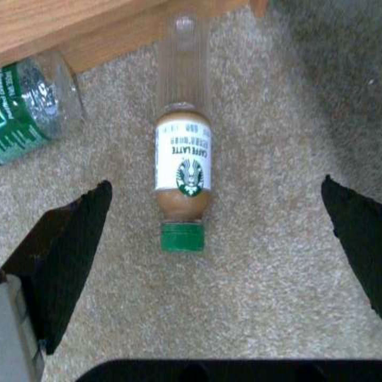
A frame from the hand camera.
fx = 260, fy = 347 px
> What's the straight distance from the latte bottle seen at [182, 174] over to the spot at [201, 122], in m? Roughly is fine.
0.04 m
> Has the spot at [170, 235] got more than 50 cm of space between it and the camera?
no
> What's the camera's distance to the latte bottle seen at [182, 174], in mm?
220 mm
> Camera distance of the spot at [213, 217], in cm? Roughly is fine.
27 cm
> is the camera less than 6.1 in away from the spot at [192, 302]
no
